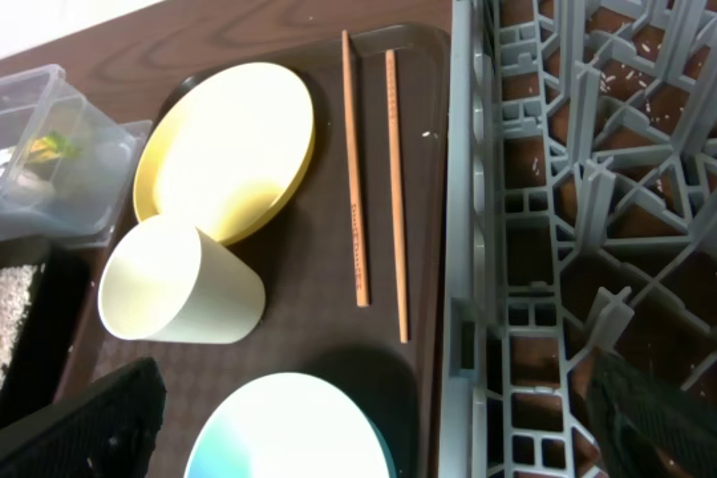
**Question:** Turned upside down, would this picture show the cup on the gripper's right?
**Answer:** yes

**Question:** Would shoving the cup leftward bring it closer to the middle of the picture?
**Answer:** no

